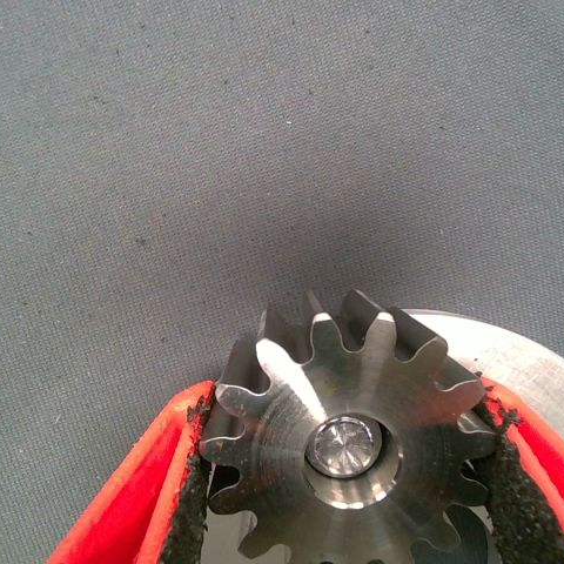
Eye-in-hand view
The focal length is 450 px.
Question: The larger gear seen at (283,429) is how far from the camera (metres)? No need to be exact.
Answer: 0.07

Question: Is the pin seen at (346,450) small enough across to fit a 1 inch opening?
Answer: Yes.

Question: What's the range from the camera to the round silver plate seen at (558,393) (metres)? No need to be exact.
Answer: 0.11

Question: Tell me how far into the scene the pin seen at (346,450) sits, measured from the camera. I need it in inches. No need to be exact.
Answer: 3

